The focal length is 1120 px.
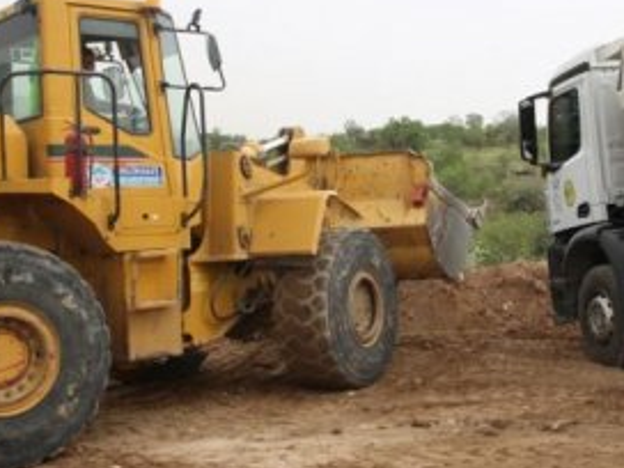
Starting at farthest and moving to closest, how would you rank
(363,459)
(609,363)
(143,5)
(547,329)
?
(547,329) → (609,363) → (143,5) → (363,459)

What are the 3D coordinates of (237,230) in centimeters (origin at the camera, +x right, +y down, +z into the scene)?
(-54, -3, 838)

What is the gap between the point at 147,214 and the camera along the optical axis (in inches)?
302

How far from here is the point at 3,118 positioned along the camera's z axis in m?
7.01

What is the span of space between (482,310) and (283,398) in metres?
4.33

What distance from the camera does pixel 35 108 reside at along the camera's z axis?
740cm

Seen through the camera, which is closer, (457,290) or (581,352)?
(581,352)

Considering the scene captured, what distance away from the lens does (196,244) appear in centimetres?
830

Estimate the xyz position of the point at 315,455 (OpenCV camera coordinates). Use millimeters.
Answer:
(26, 1277, 6509)

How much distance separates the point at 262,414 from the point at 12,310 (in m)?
2.24

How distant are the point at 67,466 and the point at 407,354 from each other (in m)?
4.38

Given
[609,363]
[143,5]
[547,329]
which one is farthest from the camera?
[547,329]

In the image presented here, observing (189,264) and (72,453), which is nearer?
(72,453)

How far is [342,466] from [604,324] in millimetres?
3919

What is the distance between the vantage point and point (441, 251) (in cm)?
998

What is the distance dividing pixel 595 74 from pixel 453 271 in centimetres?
223

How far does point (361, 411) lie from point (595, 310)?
8.78 feet

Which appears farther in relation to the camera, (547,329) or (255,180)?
(547,329)

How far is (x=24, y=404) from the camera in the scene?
6.44 metres

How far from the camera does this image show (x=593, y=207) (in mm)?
9524

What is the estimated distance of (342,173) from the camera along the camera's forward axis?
1002 centimetres

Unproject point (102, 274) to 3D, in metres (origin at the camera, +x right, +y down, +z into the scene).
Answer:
(-1.37, 0.26, 7.56)

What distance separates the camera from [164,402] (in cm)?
876
